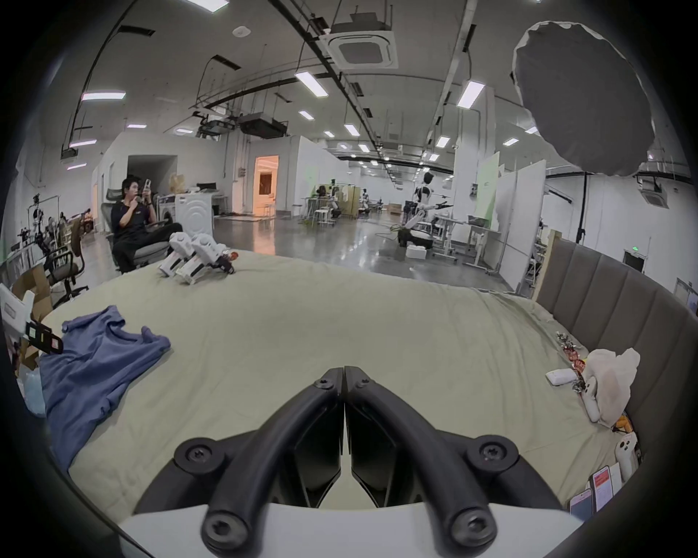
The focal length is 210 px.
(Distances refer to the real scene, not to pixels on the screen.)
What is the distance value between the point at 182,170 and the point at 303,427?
7630mm

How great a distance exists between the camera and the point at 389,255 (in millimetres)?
3327

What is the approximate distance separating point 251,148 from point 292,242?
5.284 m

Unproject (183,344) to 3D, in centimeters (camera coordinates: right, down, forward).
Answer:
(-37.7, 14.7, 35.6)

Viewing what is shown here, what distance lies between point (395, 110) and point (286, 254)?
6172 mm

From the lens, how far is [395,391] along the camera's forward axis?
13.37 inches

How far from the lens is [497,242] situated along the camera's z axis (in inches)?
114.37

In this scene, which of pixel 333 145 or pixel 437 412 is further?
pixel 333 145

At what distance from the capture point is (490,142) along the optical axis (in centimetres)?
392.0

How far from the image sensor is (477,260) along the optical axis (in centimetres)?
321.4

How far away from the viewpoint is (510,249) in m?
2.430

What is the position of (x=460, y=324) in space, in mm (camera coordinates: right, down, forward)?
(345, 139, 576)

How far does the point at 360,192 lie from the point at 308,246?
3756 mm

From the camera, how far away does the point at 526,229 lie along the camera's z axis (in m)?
1.952

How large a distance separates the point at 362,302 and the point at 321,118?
24.999 feet

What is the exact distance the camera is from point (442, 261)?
333.8 centimetres

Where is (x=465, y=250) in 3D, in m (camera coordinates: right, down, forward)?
(2.493, -0.635, 3.970)

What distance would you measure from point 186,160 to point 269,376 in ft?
24.944

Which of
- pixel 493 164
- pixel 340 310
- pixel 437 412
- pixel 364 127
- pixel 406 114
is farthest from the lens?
pixel 364 127

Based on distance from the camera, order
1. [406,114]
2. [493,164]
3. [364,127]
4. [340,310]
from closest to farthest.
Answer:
[340,310] < [493,164] < [406,114] < [364,127]

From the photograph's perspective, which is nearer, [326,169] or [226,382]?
[226,382]

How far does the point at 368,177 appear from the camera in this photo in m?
6.471

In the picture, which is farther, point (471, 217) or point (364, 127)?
point (364, 127)
